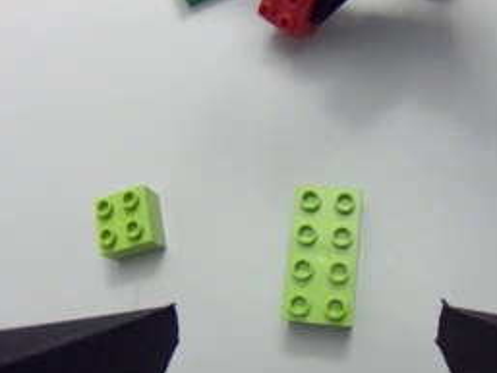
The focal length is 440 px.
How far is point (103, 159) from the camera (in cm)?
24.7
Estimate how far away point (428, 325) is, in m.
0.199
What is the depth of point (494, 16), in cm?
24.5
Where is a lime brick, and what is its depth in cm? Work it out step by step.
Location: (321, 258)
Edge pixels: (316, 324), (329, 187)
Size in the image = sqrt((329 - 316)^2 + (324 - 187)^2) = 138 px
Real size: about 6.2 cm
Depth = focal length * real size / size in the image = 440 * 6.2 / 138 = 19.8 cm
